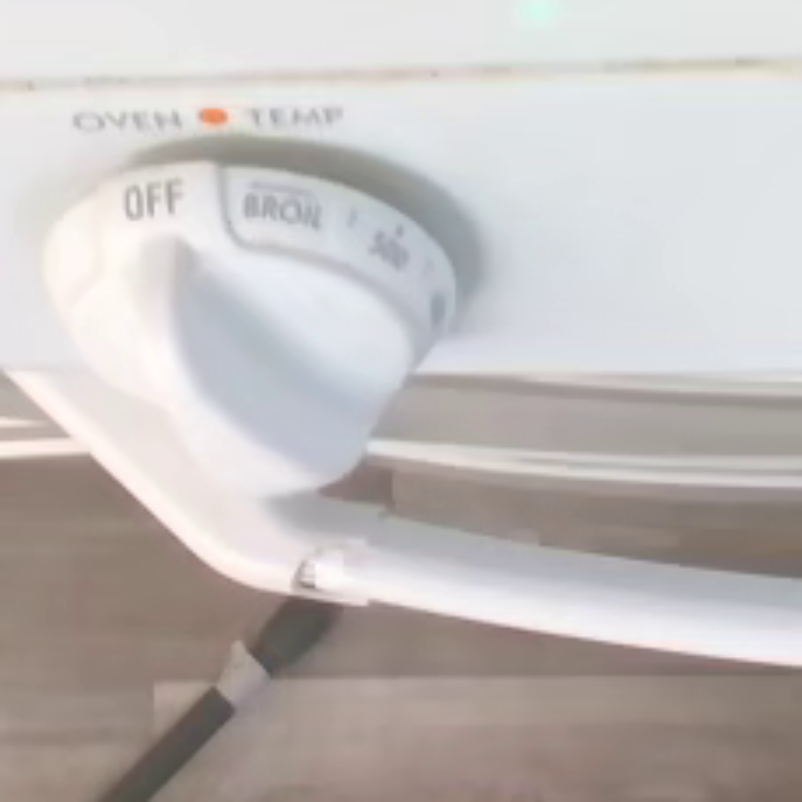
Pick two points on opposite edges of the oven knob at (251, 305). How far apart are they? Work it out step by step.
Real span ≈ 5.2 cm
Opposite edges: (91, 197), (390, 399)
Span in pixels = √((390 − 91)² + (399 − 197)²) = 361 px
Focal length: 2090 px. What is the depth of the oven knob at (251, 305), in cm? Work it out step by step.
Depth = focal length × real span / span in pixels = 2090 × 5.2 / 361 = 30.1 cm
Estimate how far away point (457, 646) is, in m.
1.17
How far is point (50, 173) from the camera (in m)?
0.29
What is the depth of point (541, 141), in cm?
29.2
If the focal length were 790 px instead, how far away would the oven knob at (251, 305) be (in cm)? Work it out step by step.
Depth = focal length × real span / span in pixels = 790 × 5.2 / 361 = 11.4 cm
